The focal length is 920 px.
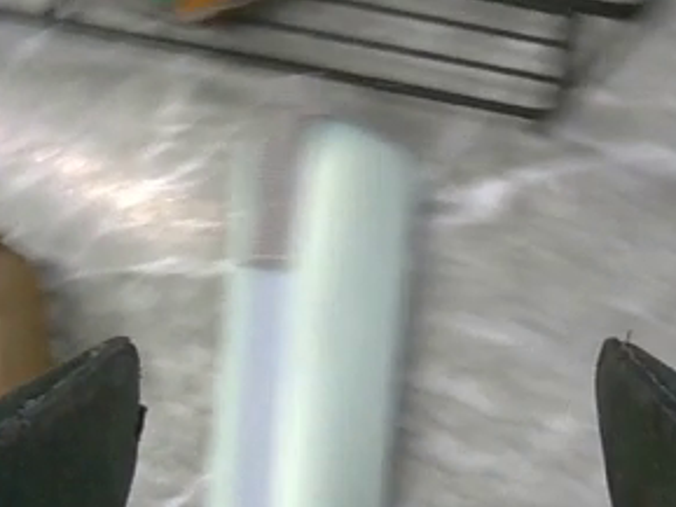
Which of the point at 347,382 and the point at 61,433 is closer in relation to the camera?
the point at 61,433

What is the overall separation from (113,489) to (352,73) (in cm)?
28.6

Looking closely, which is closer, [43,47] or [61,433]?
[61,433]

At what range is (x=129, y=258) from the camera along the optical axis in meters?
0.393

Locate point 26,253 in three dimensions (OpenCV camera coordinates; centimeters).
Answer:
(-13.0, 0.0, 39.3)

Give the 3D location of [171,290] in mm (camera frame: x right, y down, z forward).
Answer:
(-69, 16, 392)

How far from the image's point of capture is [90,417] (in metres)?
0.129

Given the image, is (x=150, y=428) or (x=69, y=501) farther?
(x=150, y=428)

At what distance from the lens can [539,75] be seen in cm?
39.6

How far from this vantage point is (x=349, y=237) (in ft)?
1.293

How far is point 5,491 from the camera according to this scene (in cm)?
10.3

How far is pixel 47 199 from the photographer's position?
1.297ft

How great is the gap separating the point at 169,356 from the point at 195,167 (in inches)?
3.18

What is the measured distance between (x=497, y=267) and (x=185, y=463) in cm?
15.5

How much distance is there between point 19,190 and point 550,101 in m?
0.230

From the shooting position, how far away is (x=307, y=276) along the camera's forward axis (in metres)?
0.392

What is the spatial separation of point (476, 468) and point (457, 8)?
199mm

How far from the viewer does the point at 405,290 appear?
0.393 metres

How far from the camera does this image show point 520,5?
40.0cm

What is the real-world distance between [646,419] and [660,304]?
291mm

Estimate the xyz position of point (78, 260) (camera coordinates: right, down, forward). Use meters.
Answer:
(-0.108, 0.003, 0.393)
